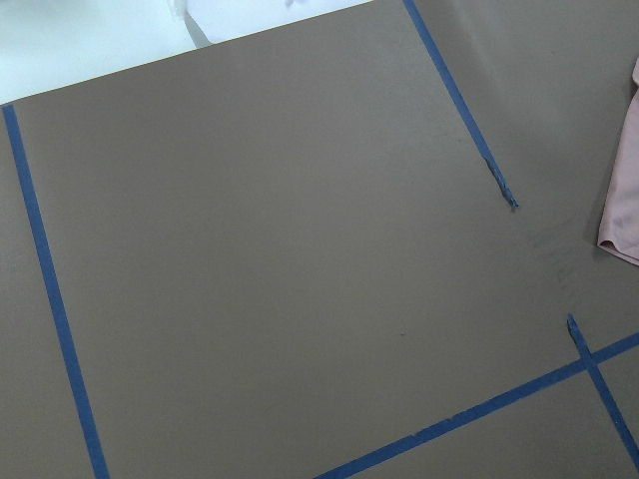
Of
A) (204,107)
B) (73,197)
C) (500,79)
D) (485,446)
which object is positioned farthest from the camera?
(500,79)

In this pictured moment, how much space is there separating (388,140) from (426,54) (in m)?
0.105

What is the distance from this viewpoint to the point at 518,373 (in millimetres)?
394

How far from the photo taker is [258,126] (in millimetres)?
434

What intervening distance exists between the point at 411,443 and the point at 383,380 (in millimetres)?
53

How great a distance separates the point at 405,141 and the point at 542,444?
0.945ft

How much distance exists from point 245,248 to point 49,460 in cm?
22.0

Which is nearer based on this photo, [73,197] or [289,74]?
[73,197]

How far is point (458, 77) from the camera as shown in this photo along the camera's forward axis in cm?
46.4

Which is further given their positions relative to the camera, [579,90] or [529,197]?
[579,90]

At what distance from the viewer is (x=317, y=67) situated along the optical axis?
454mm

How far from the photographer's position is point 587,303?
41.4 centimetres

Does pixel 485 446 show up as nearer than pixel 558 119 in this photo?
Yes

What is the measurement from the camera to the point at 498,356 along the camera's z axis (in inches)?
15.60

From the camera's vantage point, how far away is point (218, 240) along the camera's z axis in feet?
1.325

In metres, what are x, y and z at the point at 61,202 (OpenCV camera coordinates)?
(-0.224, -0.035, 0.402)

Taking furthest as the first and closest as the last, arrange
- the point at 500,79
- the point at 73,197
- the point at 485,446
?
1. the point at 500,79
2. the point at 73,197
3. the point at 485,446

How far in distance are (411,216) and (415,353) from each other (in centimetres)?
12.2

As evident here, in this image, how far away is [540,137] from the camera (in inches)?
17.84

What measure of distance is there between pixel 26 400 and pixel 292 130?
1.032 feet

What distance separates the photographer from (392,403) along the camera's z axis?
0.381 meters

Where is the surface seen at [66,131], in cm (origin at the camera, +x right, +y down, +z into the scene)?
(-22.9, -10.0, 41.8)

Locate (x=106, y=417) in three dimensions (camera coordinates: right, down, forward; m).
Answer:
(-0.167, 0.137, 0.362)
